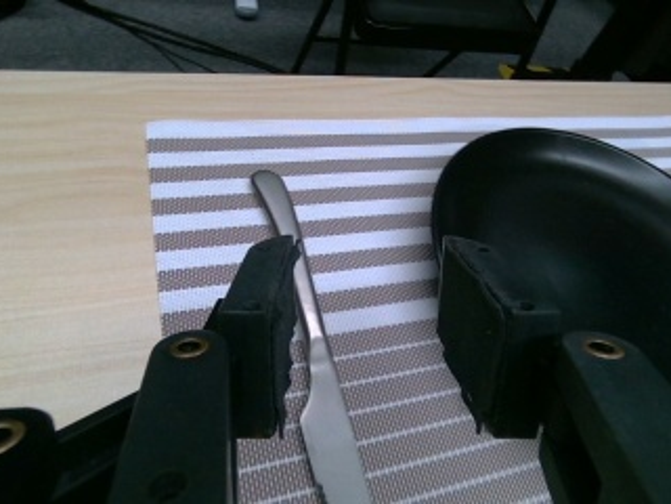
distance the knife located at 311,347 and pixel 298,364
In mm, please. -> 10
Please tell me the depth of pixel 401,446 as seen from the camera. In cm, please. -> 19.6
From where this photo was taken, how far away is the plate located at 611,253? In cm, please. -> 27.5
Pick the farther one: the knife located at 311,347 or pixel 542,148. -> pixel 542,148
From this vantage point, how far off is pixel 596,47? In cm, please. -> 136.3
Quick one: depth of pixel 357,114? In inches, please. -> 12.4
